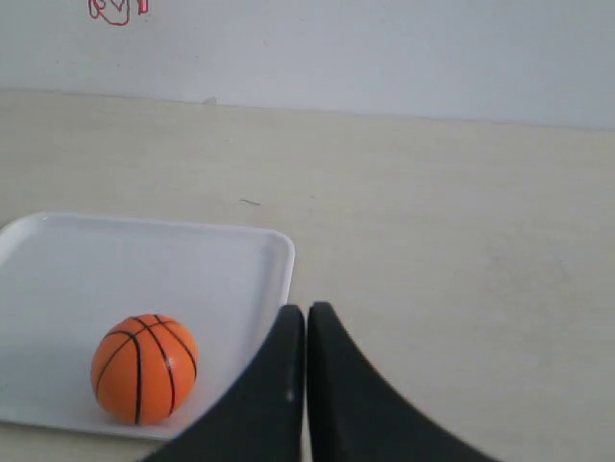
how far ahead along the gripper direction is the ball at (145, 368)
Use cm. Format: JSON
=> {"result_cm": 11.1}
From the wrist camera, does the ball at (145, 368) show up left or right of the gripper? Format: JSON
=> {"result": "left"}
